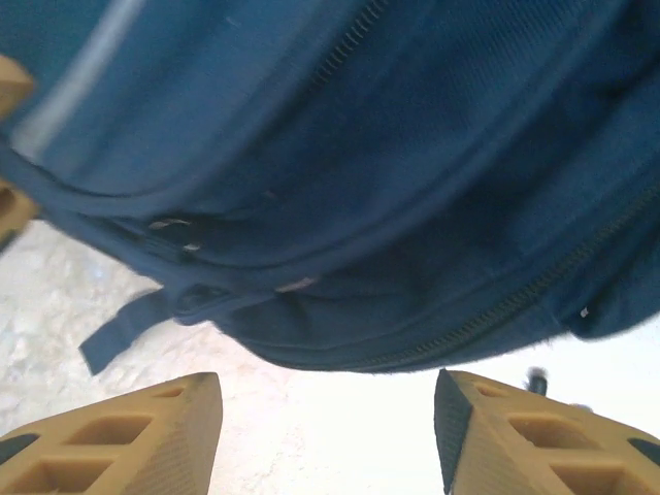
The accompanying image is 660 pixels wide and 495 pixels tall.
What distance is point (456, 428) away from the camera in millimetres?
80

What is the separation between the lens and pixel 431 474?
7.92 inches

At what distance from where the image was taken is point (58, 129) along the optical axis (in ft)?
0.293

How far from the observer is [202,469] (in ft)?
0.264

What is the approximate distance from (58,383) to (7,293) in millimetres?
90

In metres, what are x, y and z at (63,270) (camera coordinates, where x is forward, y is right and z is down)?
(0.302, -0.204, 0.018)

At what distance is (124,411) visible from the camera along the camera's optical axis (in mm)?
72

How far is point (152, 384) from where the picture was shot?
10.76 inches

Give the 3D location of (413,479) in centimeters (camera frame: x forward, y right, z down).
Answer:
(20.4, 4.1, 11.9)

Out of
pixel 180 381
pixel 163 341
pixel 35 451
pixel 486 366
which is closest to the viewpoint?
pixel 35 451

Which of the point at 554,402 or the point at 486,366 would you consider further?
the point at 486,366

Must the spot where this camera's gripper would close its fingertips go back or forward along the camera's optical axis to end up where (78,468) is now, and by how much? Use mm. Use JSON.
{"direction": "back", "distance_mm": 34}

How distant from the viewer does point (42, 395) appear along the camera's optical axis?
322mm

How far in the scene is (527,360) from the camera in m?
0.177

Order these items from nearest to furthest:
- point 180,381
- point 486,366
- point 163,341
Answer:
point 180,381
point 486,366
point 163,341

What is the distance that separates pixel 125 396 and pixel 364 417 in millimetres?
159

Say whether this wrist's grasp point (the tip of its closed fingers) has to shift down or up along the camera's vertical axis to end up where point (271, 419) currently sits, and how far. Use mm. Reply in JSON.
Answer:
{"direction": "down", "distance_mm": 66}

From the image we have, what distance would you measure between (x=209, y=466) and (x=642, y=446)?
8.0cm

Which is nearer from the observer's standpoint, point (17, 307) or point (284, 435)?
point (284, 435)

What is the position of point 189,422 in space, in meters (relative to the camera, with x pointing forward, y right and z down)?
(0.073, -0.026, 0.032)

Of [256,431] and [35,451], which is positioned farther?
[256,431]

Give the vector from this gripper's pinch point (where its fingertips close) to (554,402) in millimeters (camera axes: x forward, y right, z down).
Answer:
(-18, 41, -6)

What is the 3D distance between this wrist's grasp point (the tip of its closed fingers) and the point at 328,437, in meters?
0.147

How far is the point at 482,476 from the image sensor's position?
68 mm

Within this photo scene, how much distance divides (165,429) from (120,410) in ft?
0.041

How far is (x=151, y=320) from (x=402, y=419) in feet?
0.571
